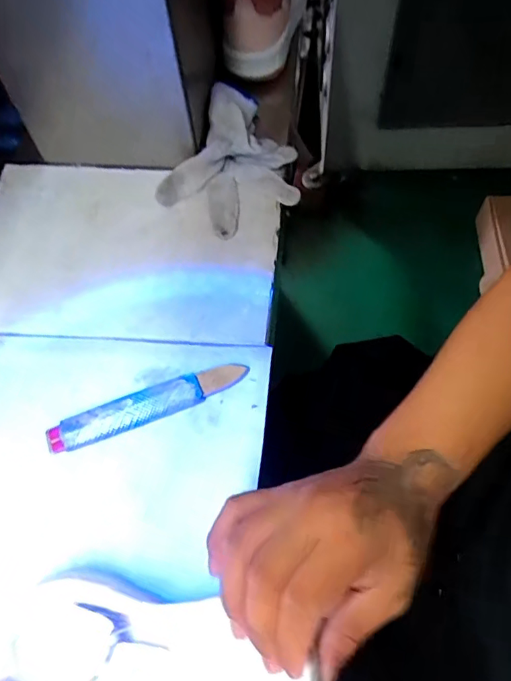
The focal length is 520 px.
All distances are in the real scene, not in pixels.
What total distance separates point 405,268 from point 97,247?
0.999 metres

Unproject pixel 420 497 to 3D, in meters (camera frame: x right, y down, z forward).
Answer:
(0.098, 0.093, 0.310)

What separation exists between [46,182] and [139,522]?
0.357 m

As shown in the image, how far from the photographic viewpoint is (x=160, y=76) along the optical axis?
451mm

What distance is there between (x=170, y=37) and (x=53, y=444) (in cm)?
33.4

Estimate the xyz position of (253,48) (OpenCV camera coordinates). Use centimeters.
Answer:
(-0.2, -30.7, 54.9)

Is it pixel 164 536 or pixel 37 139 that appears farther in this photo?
pixel 37 139

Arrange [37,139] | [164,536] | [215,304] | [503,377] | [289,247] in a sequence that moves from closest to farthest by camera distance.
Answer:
[503,377], [164,536], [215,304], [37,139], [289,247]

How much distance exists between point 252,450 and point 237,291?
14.3 centimetres

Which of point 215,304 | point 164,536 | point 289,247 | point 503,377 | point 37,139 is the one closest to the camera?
point 503,377

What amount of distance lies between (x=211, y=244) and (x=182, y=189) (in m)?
0.072

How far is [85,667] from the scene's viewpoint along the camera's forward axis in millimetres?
323

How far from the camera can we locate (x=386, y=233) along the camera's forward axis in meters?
1.358

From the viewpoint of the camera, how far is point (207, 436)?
1.364ft

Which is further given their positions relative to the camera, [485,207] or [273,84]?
[485,207]

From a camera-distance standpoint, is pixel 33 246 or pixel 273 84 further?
pixel 273 84

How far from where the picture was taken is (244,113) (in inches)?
21.16

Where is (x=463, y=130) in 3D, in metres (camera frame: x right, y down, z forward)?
(0.470, -0.475, 1.181)

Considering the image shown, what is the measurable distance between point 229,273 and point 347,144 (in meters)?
0.870

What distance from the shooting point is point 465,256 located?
4.197 ft

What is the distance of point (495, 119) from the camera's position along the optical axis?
1.151 metres

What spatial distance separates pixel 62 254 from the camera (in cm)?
49.3

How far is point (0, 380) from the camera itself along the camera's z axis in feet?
1.456
